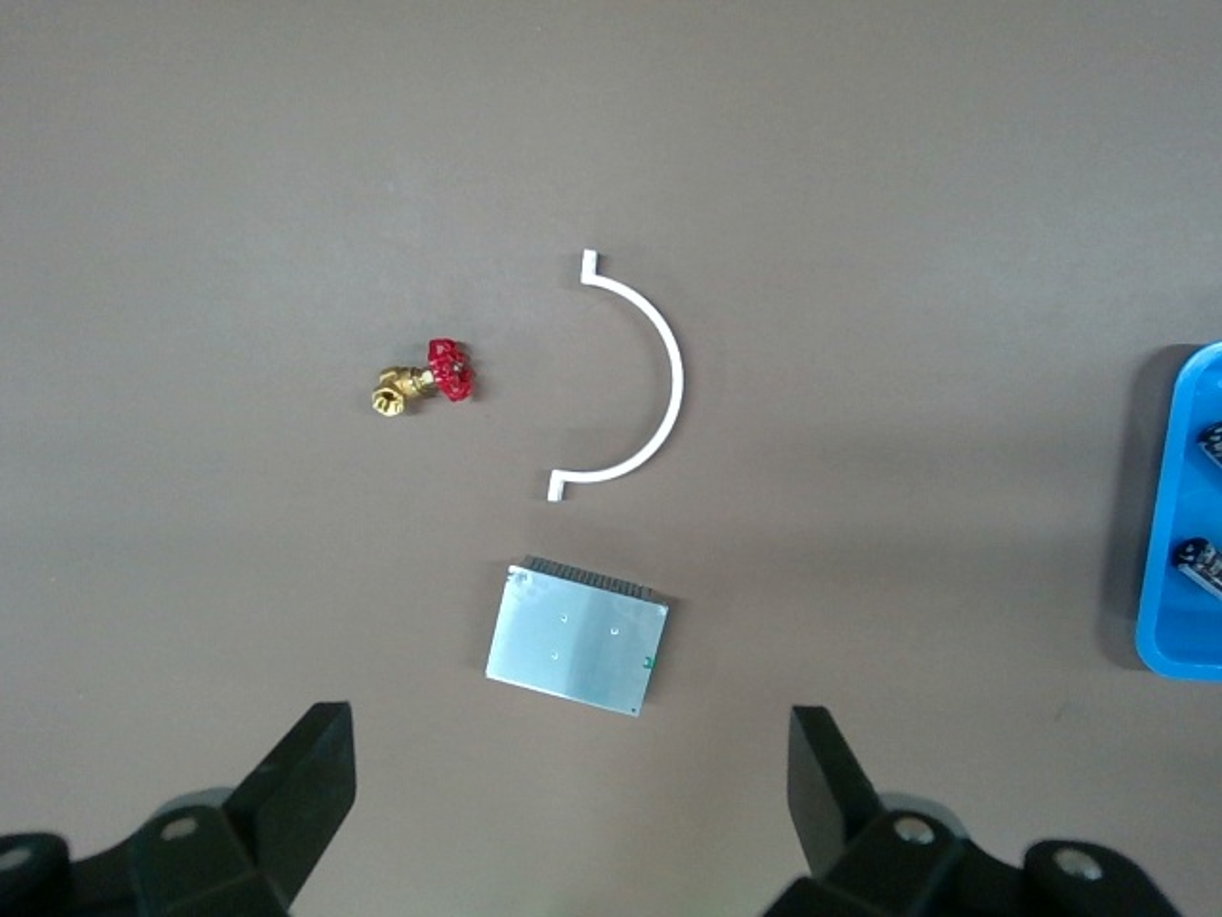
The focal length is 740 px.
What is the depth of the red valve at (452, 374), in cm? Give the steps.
True span ~ 4.8 cm
Edge pixels: (441, 339), (461, 399)
Apparent span = sqrt((461 - 441)**2 + (399 - 339)**2) = 63 px
Depth = focal length * true span / apparent span = 740 * 4.8 / 63 = 56.4 cm
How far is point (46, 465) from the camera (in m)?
0.64
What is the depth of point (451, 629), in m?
0.64
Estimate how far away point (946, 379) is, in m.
0.58
